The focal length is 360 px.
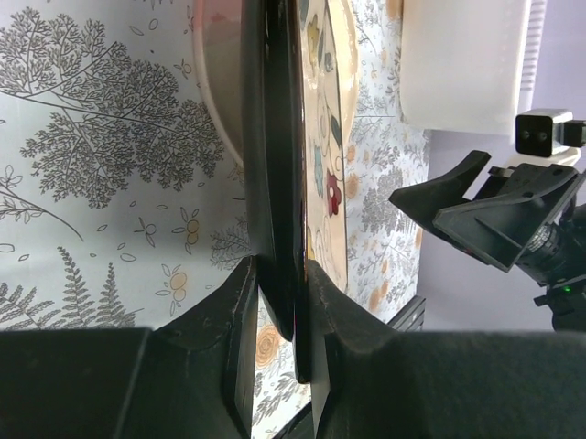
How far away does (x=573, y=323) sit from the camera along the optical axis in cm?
34.6

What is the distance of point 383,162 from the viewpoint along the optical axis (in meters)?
0.494

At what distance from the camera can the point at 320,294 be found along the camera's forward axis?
0.102 metres

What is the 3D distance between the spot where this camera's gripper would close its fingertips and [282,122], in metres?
0.061

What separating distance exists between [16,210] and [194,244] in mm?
104

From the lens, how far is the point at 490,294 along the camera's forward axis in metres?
0.703

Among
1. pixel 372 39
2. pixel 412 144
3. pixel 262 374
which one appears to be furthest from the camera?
pixel 412 144

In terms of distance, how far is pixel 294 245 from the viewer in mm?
122

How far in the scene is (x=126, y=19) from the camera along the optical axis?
7.23 inches

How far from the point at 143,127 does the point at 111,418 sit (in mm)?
195

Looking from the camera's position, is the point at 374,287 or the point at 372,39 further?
the point at 374,287

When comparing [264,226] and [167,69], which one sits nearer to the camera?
[264,226]

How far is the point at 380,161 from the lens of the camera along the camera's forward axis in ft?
1.597

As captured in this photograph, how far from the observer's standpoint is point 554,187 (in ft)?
0.939

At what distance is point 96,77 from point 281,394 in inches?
12.48

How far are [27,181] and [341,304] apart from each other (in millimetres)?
150

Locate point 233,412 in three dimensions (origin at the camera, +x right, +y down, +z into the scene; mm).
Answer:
(-10, 35, 66)

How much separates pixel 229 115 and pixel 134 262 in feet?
0.369

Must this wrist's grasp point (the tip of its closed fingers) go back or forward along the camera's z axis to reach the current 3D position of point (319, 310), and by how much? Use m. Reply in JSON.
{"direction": "back", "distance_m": 0.058}

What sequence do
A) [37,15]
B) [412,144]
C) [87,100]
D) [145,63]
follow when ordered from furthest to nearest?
[412,144], [145,63], [87,100], [37,15]

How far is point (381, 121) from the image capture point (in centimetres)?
47.1

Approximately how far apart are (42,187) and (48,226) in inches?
0.73

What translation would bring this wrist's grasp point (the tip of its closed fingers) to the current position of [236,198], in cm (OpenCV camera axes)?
(-3.5, -3.6, 11.9)

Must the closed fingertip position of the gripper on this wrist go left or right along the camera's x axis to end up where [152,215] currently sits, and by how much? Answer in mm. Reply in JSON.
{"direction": "left", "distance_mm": 77}

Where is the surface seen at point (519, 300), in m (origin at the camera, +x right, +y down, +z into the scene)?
(0.444, 0.148, 0.675)

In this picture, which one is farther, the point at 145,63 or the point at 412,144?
the point at 412,144

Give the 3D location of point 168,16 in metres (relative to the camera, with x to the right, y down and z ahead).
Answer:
(-0.067, -0.118, 0.202)
